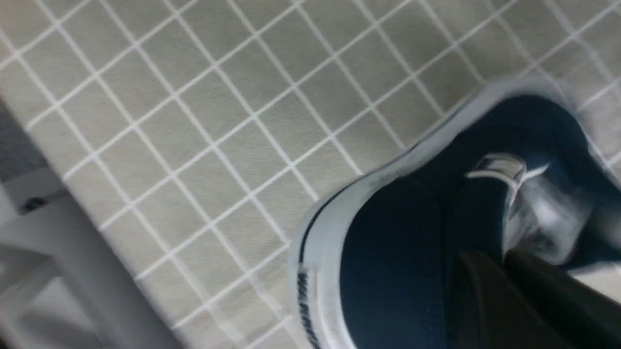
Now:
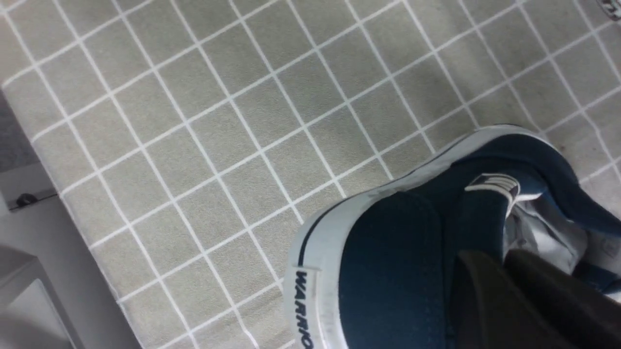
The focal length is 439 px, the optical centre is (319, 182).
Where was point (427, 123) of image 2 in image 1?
[418, 68]
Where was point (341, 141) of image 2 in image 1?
[333, 96]
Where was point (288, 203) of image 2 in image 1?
[287, 165]
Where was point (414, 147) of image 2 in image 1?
[408, 94]
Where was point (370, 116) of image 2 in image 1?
[360, 67]
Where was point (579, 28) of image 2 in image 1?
out of view
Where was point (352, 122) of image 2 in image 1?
[342, 75]
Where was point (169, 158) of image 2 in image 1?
[163, 133]
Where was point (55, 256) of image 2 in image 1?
[67, 251]
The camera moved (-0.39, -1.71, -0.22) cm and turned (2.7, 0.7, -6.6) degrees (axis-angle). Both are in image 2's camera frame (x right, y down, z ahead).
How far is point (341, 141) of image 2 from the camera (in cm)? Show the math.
Match in image 1: (333, 96)
Lens distortion: small
Without the rotation = (333, 96) rotated by (-2.7, -0.7, 6.6) degrees = (336, 119)
Parallax in y = 119 - 141 = -22 px
Pixels from centre = 119 - 182 = -63 px
Depth = (focal length * move down - pixels from centre * move ahead) / parallax = (439 * (-1.71) - (-63) * (-0.22)) / (-22) = (-750.69 - 13.86) / (-22) = -764.55 / (-22) = 34.8 cm
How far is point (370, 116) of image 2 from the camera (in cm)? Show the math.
Match in image 1: (360, 67)
Lens distortion: small
Without the rotation = (360, 67) rotated by (-2.7, -0.7, 6.6) degrees = (366, 94)
Parallax in y = 94 - 116 = -22 px
Pixels from centre = 94 - 182 = -88 px
Depth = (focal length * move down - pixels from centre * move ahead) / parallax = (439 * (-1.71) - (-88) * (-0.22)) / (-22) = (-750.69 - 19.36) / (-22) = -770.05 / (-22) = 35.0 cm
